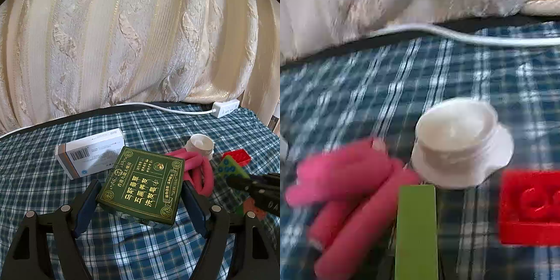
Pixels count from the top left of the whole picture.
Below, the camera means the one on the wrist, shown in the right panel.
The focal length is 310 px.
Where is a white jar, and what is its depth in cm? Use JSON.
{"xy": [461, 148], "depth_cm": 16.6}
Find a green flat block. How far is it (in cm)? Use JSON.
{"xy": [416, 263], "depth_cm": 10.2}
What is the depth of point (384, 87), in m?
0.27
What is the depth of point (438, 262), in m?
0.10
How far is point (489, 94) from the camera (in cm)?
22.8
